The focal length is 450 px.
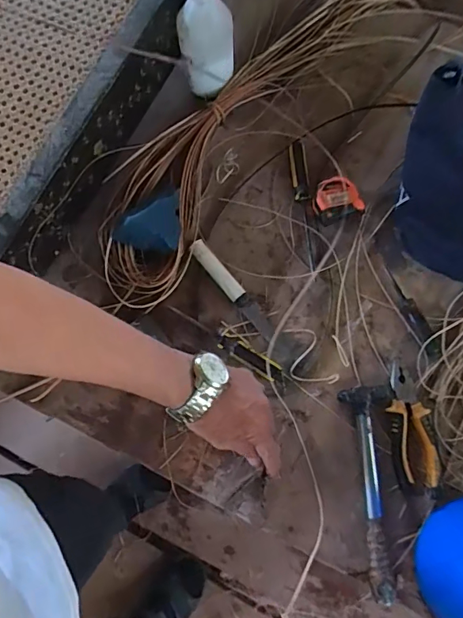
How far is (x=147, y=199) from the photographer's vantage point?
590mm

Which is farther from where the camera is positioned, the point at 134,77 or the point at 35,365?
the point at 134,77

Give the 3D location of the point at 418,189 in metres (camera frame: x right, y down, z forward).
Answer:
(0.222, -0.142, 0.538)

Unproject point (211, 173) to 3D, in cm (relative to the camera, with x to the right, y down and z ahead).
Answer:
(-2.8, -19.3, 64.7)

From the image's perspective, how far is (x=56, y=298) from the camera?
35.3 cm

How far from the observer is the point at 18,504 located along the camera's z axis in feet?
1.593

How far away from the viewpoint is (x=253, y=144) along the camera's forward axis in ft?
2.142

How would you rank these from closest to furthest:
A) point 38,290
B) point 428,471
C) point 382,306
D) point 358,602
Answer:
point 38,290 < point 428,471 < point 382,306 < point 358,602

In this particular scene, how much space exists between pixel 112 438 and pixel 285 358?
0.777 feet

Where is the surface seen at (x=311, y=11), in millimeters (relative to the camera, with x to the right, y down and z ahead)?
(124, -462, 704)

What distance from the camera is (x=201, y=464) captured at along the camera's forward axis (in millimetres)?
551

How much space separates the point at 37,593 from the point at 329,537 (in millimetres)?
316

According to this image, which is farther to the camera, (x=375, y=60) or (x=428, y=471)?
(x=375, y=60)

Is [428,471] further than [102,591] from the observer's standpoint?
No

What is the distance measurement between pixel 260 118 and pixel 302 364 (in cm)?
35.7

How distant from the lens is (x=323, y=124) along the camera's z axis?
0.667 metres

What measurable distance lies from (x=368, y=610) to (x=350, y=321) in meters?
0.852

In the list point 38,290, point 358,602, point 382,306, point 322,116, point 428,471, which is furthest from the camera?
point 358,602

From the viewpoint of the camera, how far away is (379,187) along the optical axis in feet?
2.134

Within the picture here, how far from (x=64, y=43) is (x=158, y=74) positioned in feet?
0.398

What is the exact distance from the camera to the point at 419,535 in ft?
1.757

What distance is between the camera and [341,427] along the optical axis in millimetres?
569

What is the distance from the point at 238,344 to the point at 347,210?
23.5 centimetres
